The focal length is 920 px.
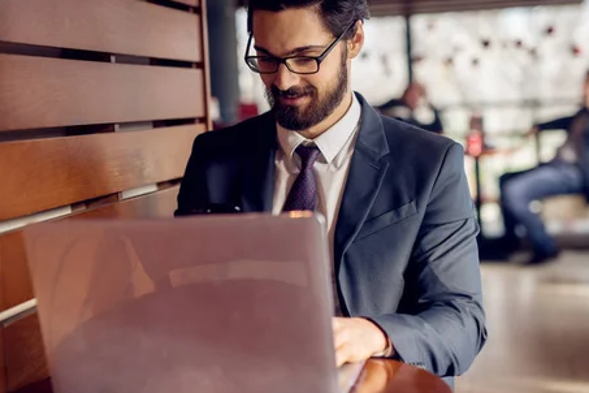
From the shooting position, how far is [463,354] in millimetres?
1735

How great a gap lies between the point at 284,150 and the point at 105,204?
0.43m

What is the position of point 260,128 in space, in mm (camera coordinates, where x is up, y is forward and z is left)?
(154, 2074, 76)

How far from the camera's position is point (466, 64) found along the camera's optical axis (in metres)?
10.2

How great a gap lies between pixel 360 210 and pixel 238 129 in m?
0.42

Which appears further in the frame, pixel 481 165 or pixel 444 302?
pixel 481 165

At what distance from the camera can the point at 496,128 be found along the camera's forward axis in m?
9.63

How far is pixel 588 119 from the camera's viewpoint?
7385 mm

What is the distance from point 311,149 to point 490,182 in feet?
24.2

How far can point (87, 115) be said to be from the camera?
196cm

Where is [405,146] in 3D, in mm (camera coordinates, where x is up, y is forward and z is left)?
(105, 1932, -231)

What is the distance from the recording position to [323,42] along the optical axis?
1882 mm

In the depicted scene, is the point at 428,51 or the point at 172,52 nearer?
the point at 172,52

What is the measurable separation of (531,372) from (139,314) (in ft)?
11.4

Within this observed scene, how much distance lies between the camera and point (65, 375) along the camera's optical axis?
4.50ft

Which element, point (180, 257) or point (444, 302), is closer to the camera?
point (180, 257)

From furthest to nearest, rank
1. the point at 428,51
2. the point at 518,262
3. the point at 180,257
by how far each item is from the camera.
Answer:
the point at 428,51, the point at 518,262, the point at 180,257

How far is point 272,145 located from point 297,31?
0.28 meters

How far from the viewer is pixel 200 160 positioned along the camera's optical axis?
2.09 m

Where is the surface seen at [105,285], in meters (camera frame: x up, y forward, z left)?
(-0.12, 1.27, 0.26)

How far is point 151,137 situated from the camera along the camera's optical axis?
2341 millimetres

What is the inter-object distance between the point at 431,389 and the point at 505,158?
7050 millimetres

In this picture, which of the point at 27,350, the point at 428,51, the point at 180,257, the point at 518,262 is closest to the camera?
the point at 180,257
